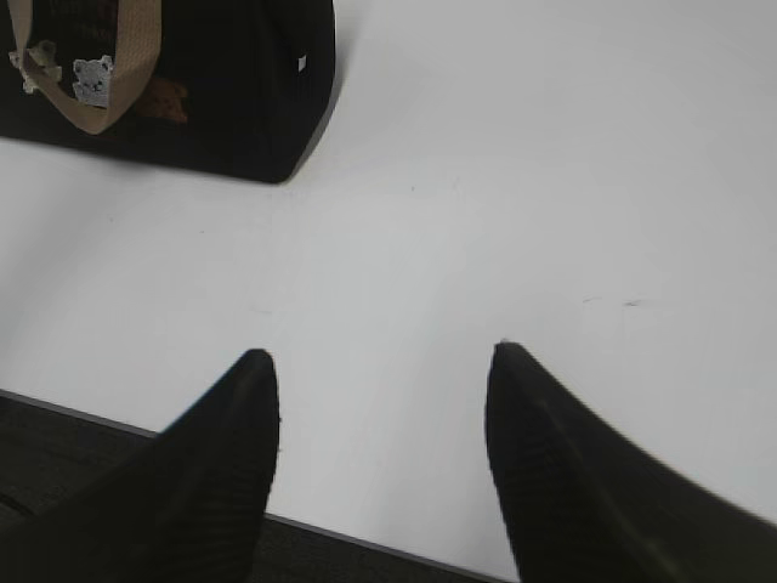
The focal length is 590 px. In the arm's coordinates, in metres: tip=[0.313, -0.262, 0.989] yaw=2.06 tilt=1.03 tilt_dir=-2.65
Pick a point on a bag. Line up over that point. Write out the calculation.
Bag: at (217, 85)
Where the gripper would land: (378, 567)
Gap right in the picture ≈ -0.099 m
Gap up in the picture ≈ 0.258 m
Picture right, in the arm's axes = (cos(yaw), sin(yaw)) = (cos(2.06), sin(2.06)) = (-0.470, 0.883)
Picture up, in the arm's axes = (-sin(yaw), cos(yaw)) = (-0.883, -0.470)
Move = gap right × picture right + gap up × picture up = -0.099 × (-0.470, 0.883) + 0.258 × (-0.883, -0.470) = (-0.181, -0.209) m
Target = tip + move = (0.313, -0.262) + (-0.181, -0.209) = (0.132, -0.471) m
Distance to move = √((-0.181)² + (-0.209)²) = 0.276 m
Lined up already (within 0.02 m)? 0.276 ≥ 0.02, so no
